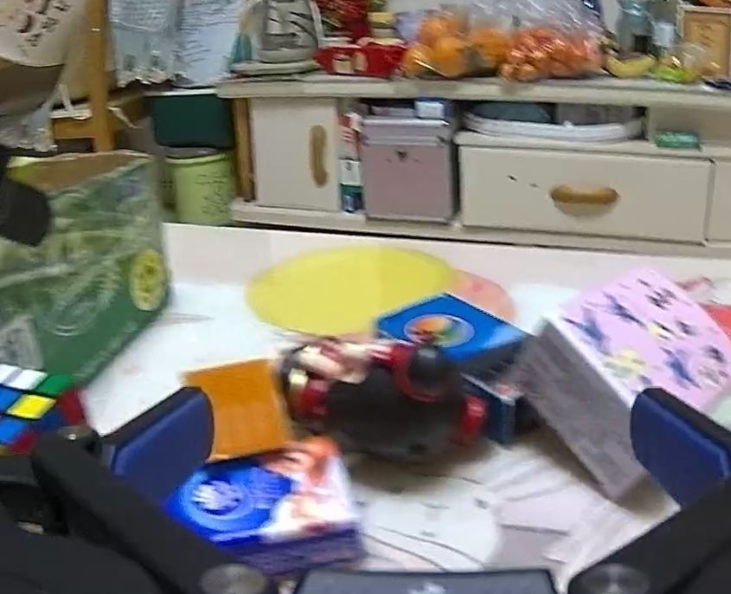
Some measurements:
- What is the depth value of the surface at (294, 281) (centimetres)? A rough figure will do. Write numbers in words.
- Forty-three centimetres
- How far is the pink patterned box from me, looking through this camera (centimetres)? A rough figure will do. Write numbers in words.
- Twenty-one centimetres
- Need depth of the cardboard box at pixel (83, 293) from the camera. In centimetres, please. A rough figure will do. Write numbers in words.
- Thirty-two centimetres
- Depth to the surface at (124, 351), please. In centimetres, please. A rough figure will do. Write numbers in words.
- Thirty-six centimetres
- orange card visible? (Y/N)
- Y
